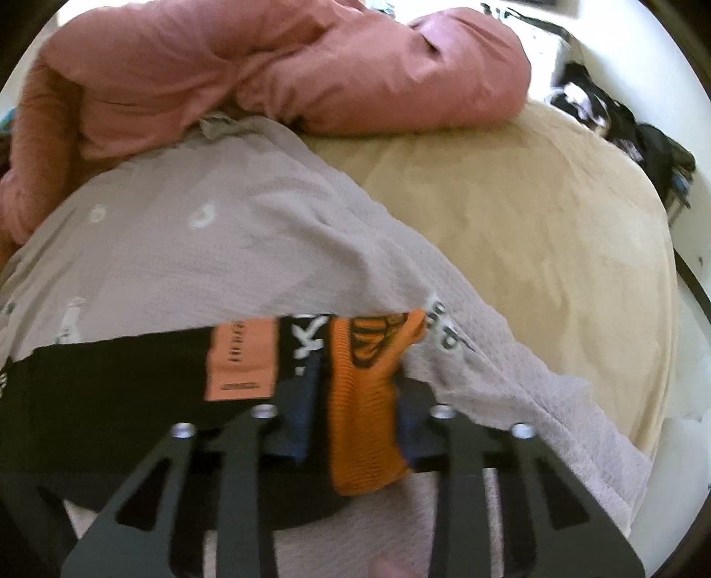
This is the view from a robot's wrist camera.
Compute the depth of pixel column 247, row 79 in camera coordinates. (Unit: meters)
0.266m.
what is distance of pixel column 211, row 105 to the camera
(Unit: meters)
0.284m.
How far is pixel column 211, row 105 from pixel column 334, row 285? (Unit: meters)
0.352m.
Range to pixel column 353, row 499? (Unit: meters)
0.096m.
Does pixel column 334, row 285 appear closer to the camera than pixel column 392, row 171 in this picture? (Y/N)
Y.
